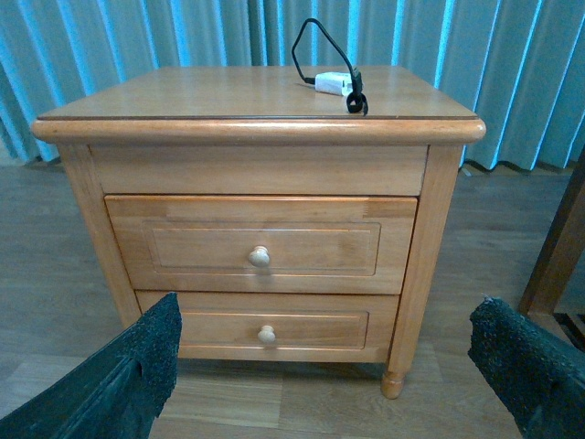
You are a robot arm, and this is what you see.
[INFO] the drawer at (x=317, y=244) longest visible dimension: 14.4 in
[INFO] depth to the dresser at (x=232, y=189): 16.6 in
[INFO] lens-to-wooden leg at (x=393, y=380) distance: 23.8 in
